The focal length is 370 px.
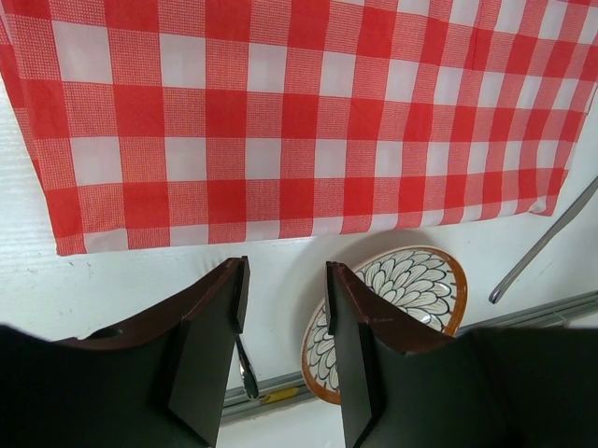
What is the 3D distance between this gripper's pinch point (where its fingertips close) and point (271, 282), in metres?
0.201

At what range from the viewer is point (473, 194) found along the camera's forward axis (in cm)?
37.6

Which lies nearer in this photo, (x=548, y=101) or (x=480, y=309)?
(x=548, y=101)

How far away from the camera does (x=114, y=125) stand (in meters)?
0.236

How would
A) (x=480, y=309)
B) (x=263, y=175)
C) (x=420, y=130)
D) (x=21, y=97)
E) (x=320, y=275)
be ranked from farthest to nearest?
(x=480, y=309) → (x=320, y=275) → (x=420, y=130) → (x=263, y=175) → (x=21, y=97)

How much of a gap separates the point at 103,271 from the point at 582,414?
306 millimetres

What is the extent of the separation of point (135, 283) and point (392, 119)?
0.252m

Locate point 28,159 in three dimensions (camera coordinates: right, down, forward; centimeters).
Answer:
(-17.2, -4.3, 23.1)

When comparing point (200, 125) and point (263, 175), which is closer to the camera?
point (200, 125)

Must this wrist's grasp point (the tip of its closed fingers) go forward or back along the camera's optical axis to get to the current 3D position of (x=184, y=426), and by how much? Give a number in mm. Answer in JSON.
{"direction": "back", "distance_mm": 69}

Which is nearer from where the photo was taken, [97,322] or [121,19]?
[121,19]

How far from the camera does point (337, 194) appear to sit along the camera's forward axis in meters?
0.312

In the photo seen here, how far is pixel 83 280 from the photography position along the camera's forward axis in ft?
0.910

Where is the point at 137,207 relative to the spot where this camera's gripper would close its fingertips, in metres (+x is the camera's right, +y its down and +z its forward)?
(-0.107, -0.031, 0.108)

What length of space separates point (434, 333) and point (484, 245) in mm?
422

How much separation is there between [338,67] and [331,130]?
0.153ft

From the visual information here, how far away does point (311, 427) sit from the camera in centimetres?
45.6

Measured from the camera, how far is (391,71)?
29.1 centimetres

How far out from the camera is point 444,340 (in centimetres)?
6.6

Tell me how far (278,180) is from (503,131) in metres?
0.245

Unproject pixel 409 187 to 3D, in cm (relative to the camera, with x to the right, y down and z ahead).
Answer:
(10.2, -3.7, 33.7)

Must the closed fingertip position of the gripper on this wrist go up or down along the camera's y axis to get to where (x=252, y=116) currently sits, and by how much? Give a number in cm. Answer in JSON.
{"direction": "up", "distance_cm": 9.8}

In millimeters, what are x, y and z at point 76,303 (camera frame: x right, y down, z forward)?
(-173, 60, 283)

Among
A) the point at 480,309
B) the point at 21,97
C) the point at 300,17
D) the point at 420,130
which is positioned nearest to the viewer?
the point at 21,97

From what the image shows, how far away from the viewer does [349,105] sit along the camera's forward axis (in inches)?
11.49

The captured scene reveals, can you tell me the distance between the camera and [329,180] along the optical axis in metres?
0.307

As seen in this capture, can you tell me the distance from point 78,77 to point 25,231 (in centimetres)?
11.1
